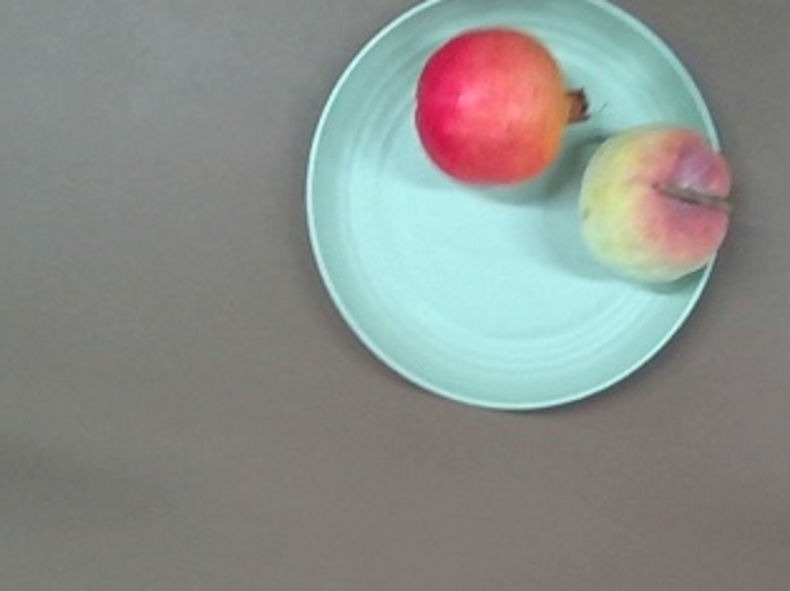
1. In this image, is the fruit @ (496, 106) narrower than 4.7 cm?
no
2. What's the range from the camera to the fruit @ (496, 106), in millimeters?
441 mm
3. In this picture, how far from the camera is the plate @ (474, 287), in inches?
22.0 in
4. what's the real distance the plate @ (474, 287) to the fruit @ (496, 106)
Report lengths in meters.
0.135 m
